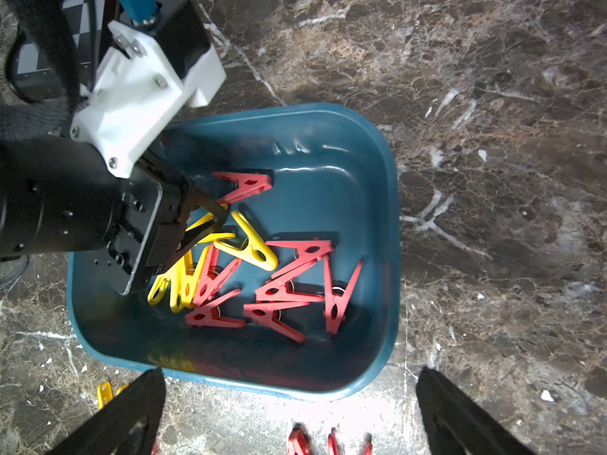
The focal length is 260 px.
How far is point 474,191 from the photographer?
19.7 cm

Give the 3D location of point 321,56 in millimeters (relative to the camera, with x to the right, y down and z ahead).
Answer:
(15, -143, 235)

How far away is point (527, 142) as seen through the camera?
0.635 ft

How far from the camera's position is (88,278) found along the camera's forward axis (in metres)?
0.199

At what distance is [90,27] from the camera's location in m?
0.262

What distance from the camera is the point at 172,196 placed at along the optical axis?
0.132 m

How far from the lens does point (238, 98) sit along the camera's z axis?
0.250 meters

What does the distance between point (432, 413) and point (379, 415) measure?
5.31 inches

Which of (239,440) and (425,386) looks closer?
(425,386)

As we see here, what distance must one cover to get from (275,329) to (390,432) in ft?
0.363

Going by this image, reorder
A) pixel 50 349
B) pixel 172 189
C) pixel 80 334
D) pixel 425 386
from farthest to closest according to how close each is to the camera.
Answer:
pixel 50 349 > pixel 80 334 > pixel 172 189 > pixel 425 386

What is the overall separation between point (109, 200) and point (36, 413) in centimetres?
32.5

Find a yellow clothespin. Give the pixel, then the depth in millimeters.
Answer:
(222, 236), 224 millimeters

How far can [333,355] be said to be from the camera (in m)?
0.184

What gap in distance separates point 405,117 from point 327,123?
0.084m

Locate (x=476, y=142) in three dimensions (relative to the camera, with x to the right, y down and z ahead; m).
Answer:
(0.129, -0.059, 0.201)

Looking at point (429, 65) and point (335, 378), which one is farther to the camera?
point (429, 65)

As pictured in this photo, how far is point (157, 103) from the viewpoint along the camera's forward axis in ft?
0.446
